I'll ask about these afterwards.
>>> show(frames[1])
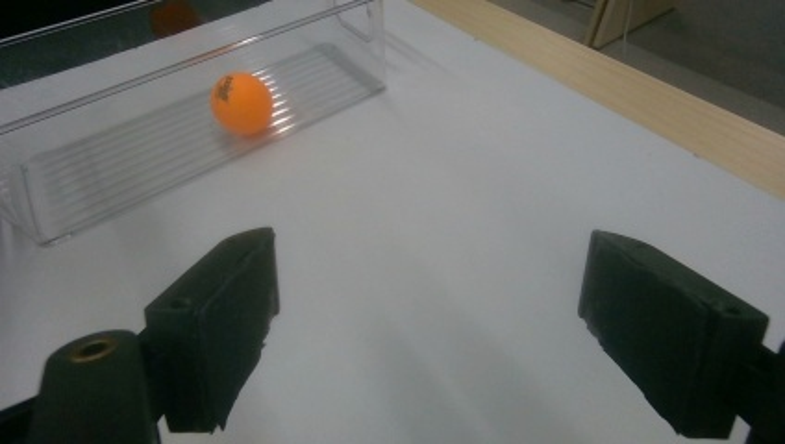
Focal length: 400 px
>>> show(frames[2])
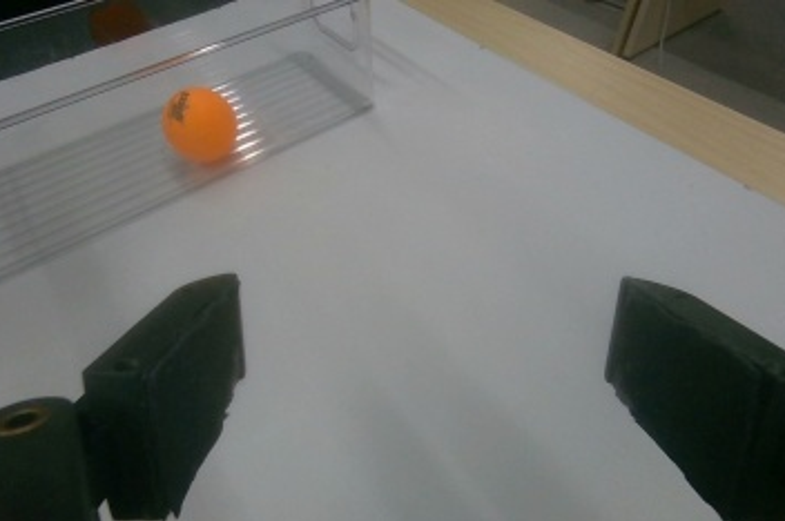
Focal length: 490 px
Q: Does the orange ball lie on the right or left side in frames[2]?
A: left
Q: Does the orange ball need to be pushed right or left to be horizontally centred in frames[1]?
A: right
